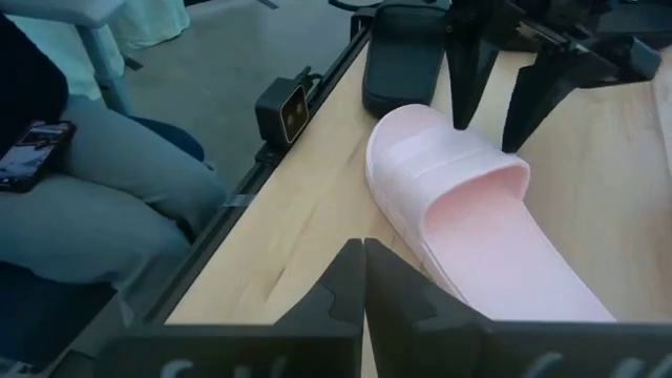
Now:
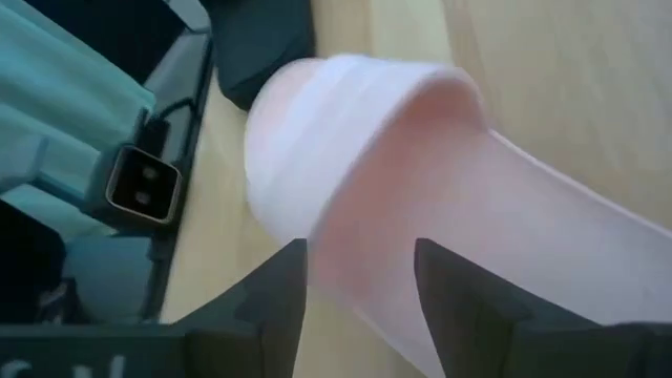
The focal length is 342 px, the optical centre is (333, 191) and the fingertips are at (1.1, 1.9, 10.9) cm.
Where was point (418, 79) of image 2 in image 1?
[515, 161]
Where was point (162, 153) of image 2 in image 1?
[304, 99]
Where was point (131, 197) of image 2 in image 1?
[286, 117]
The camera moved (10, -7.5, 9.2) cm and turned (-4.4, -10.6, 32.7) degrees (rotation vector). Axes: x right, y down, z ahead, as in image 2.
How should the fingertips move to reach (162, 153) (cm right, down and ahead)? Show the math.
Same point in image 1: (304, 99)
Lens distortion: small
Without the rotation = (304, 99) rotated by (4.4, 10.6, -32.7) degrees = (311, 86)
Shift in x = 311 − 162 = 149 px
Pixels from centre = 311 − 333 = -22 px
Depth = (focal length × move right − pixels from centre × move ahead) / shift = (342 × 10 − (-22) × 9.2) / 149 = (3420 − (-202.4)) / 149 = 3622.4 / 149 = 24.3 cm
Right of the camera = (x − centre x) × depth / focal length = (162 − 333) × 24.3 / 342 = -12.2 cm
Down from the camera = (y − centre y) × depth / focal length = (153 − 191) × 24.3 / 342 = -2.7 cm
From the fingertips = (right, down, depth) − fingertips = (-12.2, -2.7, 24.3) − (1.1, 1.9, 10.9) = (-13.3, -4.6, 13.4) cm
Between the fingers? no
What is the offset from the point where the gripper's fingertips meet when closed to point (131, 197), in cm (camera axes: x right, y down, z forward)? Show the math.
Same point in image 1: (286, 117)
Lens distortion: small
Without the rotation = (286, 117) rotated by (4.4, 10.6, -32.7) degrees = (306, 112)
Shift in x = 306 − 131 = 175 px
Pixels from centre = 306 − 333 = -27 px
Depth = (focal length × move right − pixels from centre × move ahead) / shift = (342 × 10 − (-27) × 9.2) / 175 = (3420 − (-248.4)) / 175 = 3668.4 / 175 = 21.0 cm
Right of the camera = (x − centre x) × depth / focal length = (131 − 333) × 21.0 / 342 = -12.4 cm
Down from the camera = (y − centre y) × depth / focal length = (197 − 191) × 21.0 / 342 = 0.4 cm
From the fingertips = (right, down, depth) − fingertips = (-12.4, 0.4, 21.0) − (1.1, 1.9, 10.9) = (-13.5, -1.5, 10.1) cm
Between the fingers? no
